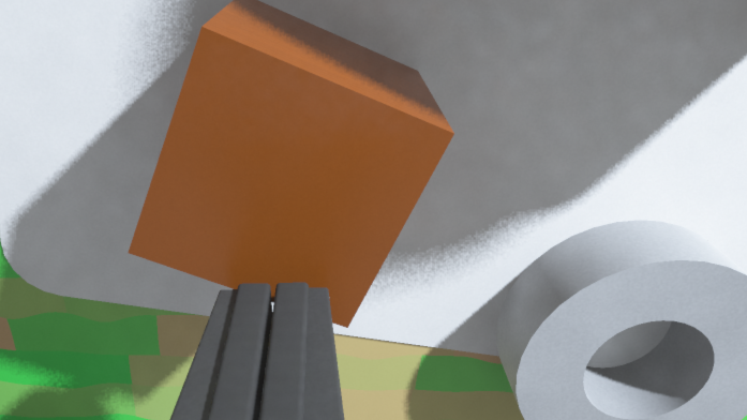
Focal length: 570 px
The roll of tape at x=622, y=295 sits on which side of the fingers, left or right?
Right
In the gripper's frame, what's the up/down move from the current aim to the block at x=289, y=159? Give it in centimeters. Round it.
3 cm up
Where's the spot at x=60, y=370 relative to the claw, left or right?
Left
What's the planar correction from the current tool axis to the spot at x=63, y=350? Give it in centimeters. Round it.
7 cm left, 4 cm down
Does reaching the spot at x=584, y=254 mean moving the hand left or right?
Right
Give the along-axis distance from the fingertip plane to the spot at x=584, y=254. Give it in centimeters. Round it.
4 cm
